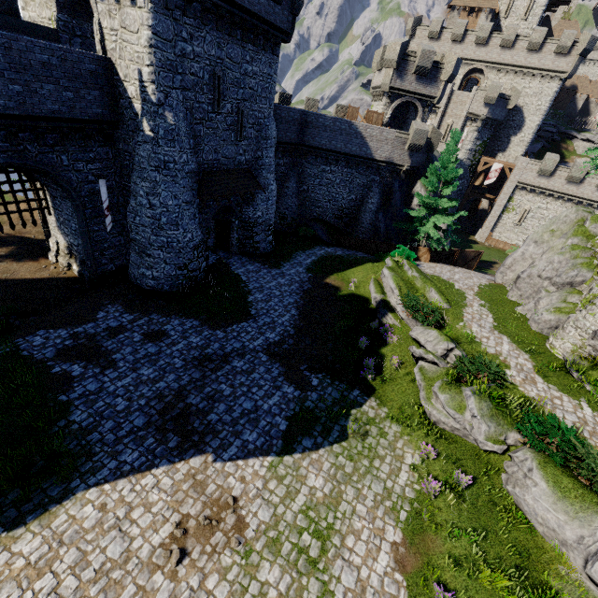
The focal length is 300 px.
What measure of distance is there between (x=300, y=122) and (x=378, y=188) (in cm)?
953

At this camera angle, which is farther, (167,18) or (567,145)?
(567,145)

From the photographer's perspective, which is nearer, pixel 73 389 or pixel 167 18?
pixel 73 389

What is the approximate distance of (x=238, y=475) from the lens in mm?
9789

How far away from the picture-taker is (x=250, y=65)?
17672 millimetres

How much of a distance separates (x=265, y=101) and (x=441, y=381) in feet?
65.8

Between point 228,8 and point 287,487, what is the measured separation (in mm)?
20981

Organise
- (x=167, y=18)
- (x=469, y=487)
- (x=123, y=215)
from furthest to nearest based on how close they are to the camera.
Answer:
(x=123, y=215) → (x=167, y=18) → (x=469, y=487)

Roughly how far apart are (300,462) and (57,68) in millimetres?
18447

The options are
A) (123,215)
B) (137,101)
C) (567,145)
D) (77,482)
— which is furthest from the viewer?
(567,145)

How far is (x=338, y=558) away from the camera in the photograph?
332 inches

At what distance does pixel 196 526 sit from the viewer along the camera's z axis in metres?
8.45

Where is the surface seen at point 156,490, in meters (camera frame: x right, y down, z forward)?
(-4.31, 5.78, 9.05)

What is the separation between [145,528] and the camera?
8.22 meters

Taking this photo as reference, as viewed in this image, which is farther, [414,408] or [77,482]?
[414,408]

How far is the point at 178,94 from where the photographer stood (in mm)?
14461

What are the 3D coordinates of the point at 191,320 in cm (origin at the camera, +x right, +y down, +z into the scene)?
(-588, 120, 1628)

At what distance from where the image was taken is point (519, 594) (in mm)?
7996

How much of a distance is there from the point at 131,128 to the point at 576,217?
95.4ft

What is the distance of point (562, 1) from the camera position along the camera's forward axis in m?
44.7

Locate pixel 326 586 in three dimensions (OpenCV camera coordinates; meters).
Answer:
(0.73, 7.59, 7.90)

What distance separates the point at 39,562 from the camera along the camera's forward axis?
729 cm

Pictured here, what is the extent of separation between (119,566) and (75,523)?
1.75 metres
